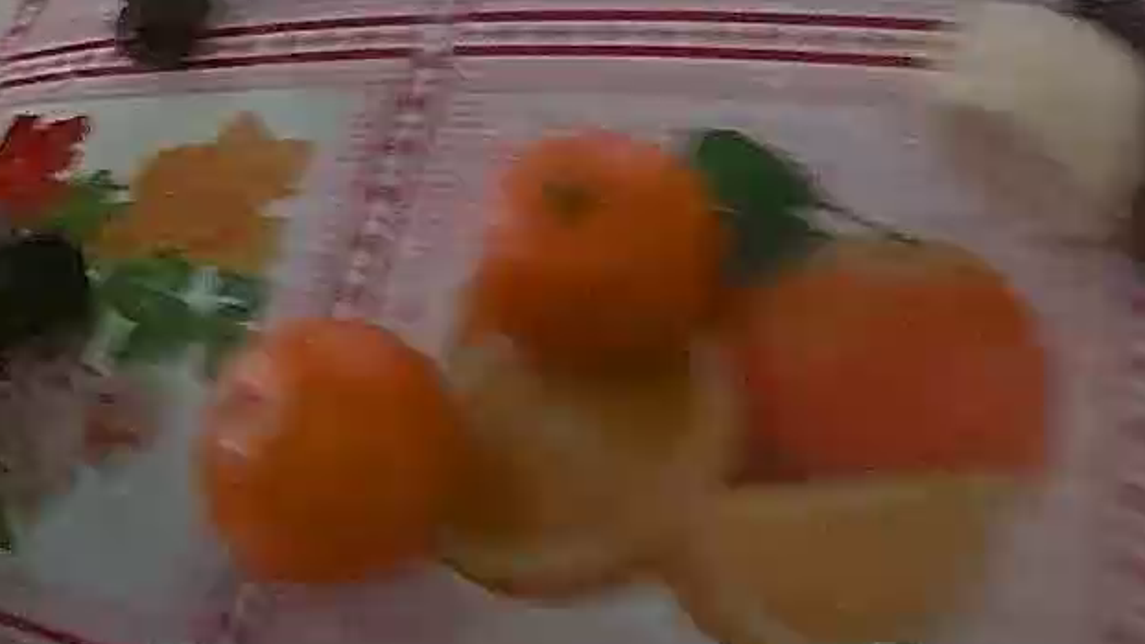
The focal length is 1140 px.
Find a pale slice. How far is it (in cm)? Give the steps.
Location: (793, 578)
Edges: (676, 589), (983, 567)
Size in the image = √((983 - 676)² + (589 - 567)²) = 308 px
Physical size ≈ 4.0 cm
Distance = focal length × physical size / size in the image = 1140 × 4.0 / 308 = 14.8 cm
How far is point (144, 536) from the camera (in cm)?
17.2
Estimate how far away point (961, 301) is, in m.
0.149
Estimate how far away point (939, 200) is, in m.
0.157
